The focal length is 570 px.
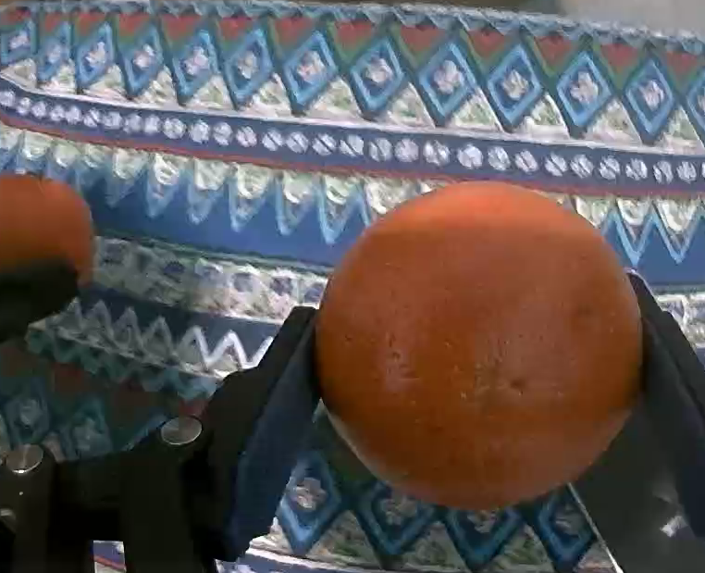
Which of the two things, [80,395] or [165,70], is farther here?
[165,70]

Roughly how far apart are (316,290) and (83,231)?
11.8 centimetres

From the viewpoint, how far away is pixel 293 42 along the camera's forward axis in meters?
0.29

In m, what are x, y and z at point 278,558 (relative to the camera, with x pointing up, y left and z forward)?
(-0.112, 0.035, 0.217)

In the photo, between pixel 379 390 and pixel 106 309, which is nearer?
pixel 379 390

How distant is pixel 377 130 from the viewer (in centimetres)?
27.8

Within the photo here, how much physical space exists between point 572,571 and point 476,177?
0.611ft

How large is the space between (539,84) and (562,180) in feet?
0.17

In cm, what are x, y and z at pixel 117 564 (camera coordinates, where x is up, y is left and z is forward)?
(-12.5, 10.9, 21.7)

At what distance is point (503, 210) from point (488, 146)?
179 millimetres

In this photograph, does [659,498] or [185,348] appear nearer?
[659,498]

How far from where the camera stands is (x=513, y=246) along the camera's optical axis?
0.10 metres

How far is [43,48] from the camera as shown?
0.32 m

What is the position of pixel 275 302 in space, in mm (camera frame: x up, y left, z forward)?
(-8, 36, 262)

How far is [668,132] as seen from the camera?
0.829 ft

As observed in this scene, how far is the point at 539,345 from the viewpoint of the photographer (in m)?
0.09

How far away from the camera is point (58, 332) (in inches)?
10.39

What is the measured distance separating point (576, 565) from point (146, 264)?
23.6 cm

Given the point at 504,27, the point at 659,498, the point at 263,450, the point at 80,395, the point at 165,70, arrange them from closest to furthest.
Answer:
the point at 263,450
the point at 659,498
the point at 80,395
the point at 504,27
the point at 165,70

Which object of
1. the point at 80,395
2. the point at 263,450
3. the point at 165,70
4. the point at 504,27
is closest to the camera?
the point at 263,450

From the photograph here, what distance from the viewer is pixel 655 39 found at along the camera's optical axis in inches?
10.22

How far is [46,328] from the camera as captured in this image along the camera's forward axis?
26.4 cm
